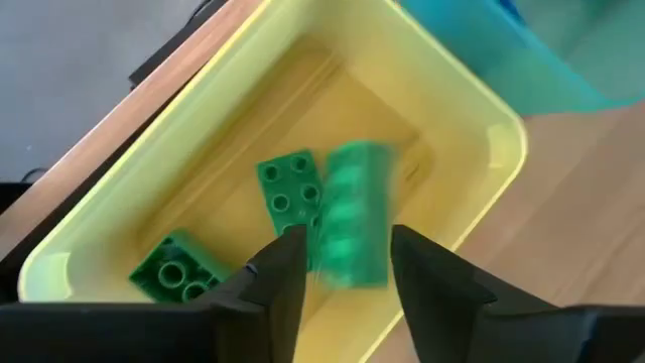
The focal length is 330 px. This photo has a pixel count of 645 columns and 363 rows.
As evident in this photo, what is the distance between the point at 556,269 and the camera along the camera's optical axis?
0.690 ft

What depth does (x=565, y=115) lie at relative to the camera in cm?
21.3

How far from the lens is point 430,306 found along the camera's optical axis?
0.258ft

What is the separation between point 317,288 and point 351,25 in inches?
5.77

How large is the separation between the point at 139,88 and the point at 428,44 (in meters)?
0.157

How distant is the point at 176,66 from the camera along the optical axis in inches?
7.38

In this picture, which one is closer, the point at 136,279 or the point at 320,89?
the point at 136,279

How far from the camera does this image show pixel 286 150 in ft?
0.634

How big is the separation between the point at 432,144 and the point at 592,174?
11.3cm

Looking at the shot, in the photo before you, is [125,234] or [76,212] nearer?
[76,212]

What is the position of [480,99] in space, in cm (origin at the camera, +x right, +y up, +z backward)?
(7.0, 3.8, -14.5)

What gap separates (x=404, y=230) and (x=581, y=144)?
0.188 m

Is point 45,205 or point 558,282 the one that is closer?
point 45,205

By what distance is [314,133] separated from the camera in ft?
0.641

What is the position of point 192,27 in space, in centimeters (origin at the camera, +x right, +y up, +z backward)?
(-7.8, 9.3, -19.2)

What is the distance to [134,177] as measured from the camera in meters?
0.139

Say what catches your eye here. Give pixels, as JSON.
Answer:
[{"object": "blurred green block", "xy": [354, 213]}]

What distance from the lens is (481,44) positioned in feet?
0.553
